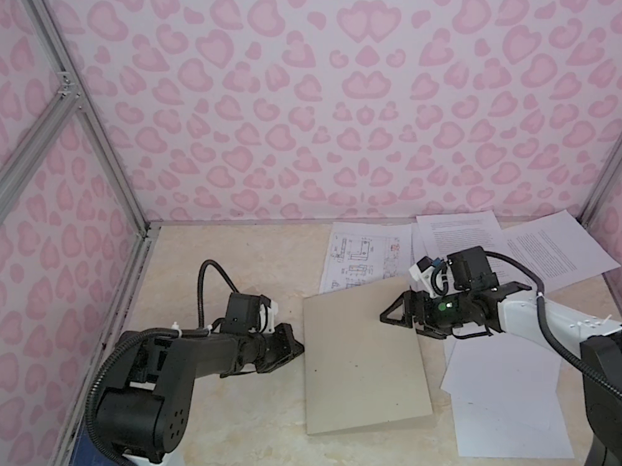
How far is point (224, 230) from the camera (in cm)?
122.8
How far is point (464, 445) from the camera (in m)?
0.865
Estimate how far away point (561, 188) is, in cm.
119.3
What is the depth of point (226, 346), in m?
0.704
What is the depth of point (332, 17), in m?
0.886
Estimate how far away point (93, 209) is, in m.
1.068
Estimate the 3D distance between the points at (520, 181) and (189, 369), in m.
0.954
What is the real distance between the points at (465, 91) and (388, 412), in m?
0.683
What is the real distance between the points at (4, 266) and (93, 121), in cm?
38.2
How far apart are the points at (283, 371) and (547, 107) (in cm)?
80.2
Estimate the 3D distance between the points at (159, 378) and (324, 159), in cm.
73.3
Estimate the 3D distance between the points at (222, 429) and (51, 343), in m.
0.377
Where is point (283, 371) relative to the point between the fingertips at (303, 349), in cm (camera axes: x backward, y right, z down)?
4.8, -3.7, 3.5
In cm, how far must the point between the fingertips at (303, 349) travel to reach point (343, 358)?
8.8
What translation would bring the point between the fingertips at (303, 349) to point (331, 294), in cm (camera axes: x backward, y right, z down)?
-10.2, 5.6, -11.0
